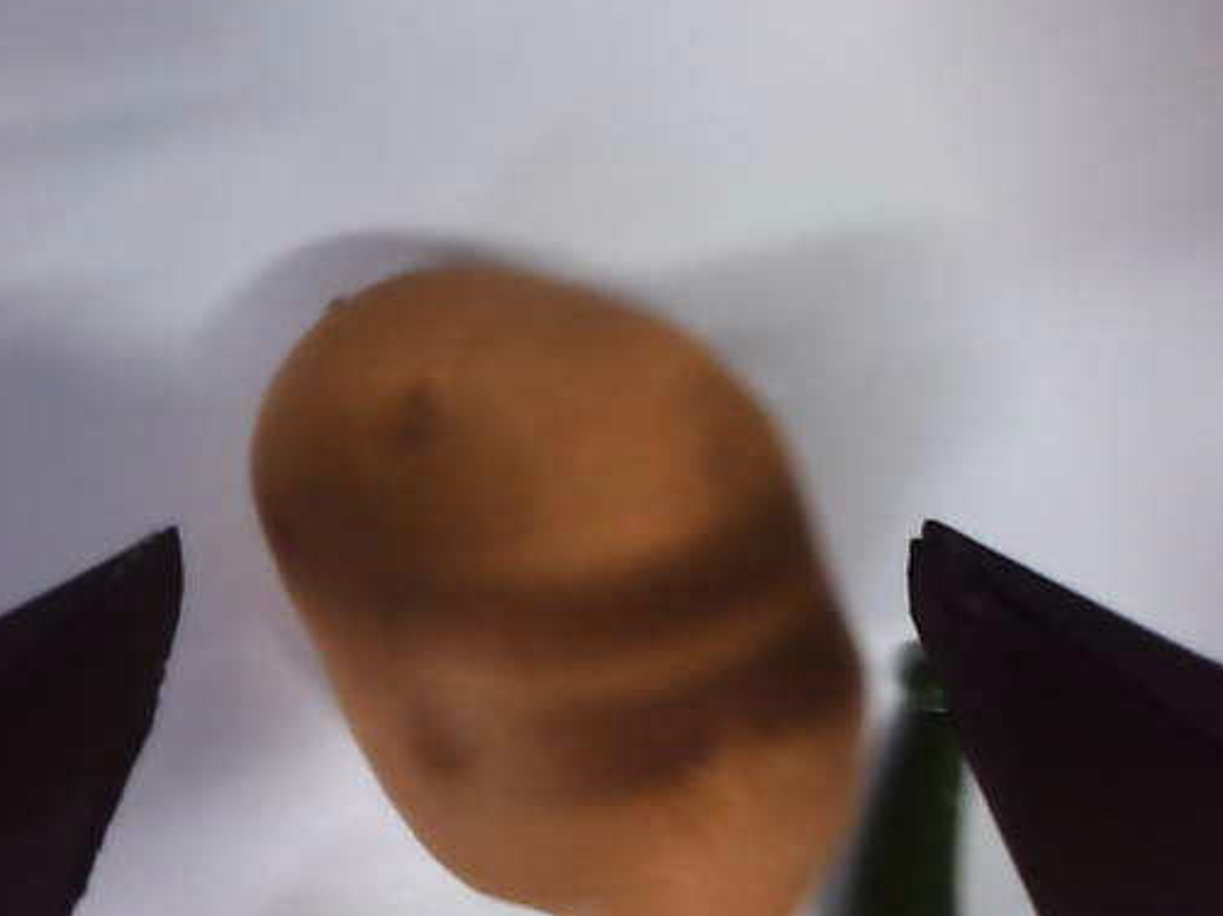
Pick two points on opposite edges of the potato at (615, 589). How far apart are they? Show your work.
Physical span ≈ 6.2 cm
Edge pixels: (331, 691), (811, 520)
Span in pixels = √((811 − 331)² + (691 − 520)²) = 510 px
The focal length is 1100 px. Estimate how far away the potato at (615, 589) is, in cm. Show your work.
Distance from the camera = focal length × physical span ÷ span in pixels = 1100 × 6.2 ÷ 510 = 13.4 cm
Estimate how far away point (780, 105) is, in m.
0.205
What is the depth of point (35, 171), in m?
0.173
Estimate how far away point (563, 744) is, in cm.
12.2
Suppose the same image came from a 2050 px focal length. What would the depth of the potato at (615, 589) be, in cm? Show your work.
Distance from the camera = focal length × physical span ÷ span in pixels = 2050 × 6.2 ÷ 510 = 24.9 cm
